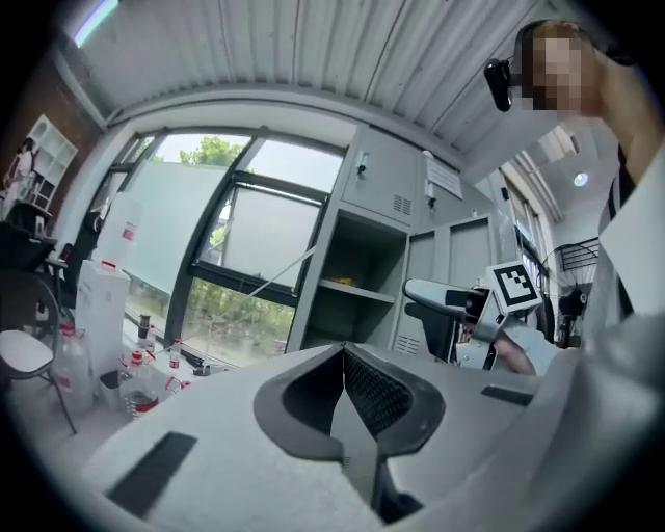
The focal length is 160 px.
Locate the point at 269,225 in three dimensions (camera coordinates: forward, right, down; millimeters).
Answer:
(1180, -544, -321)

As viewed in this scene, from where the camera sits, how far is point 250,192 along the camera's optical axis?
1.20m

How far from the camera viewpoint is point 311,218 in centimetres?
125.2

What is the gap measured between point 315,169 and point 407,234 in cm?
124.9

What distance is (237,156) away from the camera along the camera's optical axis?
3.638ft

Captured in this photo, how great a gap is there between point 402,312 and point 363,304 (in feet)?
1.11

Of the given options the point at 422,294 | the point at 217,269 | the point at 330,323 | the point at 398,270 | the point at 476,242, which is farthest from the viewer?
the point at 217,269

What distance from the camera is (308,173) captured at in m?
1.32

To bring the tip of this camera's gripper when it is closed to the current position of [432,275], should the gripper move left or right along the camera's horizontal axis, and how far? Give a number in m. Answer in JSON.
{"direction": "right", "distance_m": 0.238}

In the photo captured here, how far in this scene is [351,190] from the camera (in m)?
0.47

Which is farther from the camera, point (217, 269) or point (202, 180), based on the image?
point (202, 180)

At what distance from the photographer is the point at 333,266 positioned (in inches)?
32.43

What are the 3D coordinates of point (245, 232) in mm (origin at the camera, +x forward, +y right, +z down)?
(1138, -734, -270)

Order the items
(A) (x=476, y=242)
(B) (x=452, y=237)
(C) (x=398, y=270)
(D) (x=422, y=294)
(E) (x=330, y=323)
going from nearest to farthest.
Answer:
(D) (x=422, y=294)
(A) (x=476, y=242)
(B) (x=452, y=237)
(C) (x=398, y=270)
(E) (x=330, y=323)

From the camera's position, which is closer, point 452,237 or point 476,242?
point 476,242

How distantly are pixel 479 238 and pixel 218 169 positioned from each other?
1.92m

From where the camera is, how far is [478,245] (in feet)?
0.97

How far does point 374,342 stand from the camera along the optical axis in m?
0.53

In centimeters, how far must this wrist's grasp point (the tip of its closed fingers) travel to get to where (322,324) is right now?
69.9

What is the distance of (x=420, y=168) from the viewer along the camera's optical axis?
1.851ft

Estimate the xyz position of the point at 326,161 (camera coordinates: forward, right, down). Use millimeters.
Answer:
(1378, -108, -1029)

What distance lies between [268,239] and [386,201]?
0.97m

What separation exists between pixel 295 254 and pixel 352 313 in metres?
0.65

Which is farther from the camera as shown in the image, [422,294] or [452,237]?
[452,237]

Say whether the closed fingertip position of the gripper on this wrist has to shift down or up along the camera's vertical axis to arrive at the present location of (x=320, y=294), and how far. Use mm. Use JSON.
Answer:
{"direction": "down", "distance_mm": 92}

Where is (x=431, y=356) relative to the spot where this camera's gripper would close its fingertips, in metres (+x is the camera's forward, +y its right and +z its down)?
(0.189, 0.207, 0.155)

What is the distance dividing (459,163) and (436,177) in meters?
1.27
